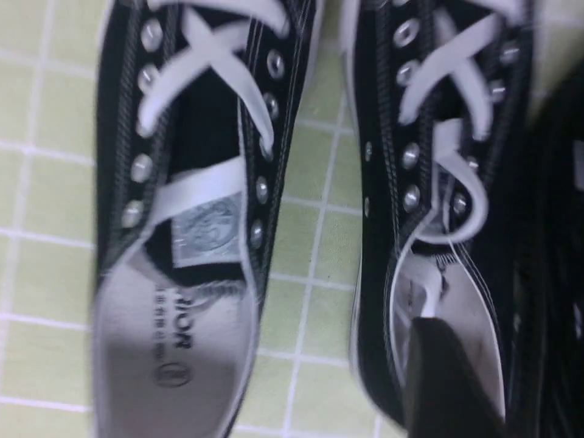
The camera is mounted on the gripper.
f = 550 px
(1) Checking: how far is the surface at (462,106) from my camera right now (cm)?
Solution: 21.8 centimetres
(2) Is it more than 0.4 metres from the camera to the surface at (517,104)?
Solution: no
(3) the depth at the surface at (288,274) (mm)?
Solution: 286 millimetres
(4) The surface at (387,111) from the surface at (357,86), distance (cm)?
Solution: 3.2 centimetres
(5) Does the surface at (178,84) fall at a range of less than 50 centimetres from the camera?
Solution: yes
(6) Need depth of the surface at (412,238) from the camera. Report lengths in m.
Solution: 0.206 metres
